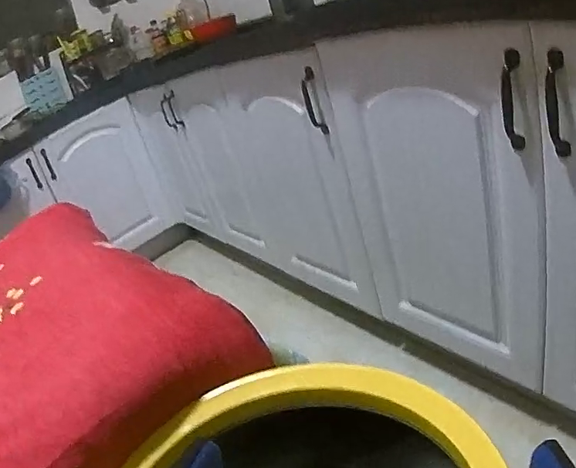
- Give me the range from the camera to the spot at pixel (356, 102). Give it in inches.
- Around 29.3 in
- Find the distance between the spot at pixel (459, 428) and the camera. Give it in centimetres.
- Around 24.0 cm
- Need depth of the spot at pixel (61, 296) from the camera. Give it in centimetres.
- Around 44.8 cm
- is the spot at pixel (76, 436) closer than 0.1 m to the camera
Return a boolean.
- False
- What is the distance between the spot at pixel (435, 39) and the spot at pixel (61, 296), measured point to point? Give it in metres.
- Around 0.526 m
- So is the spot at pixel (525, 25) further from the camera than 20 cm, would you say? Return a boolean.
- True
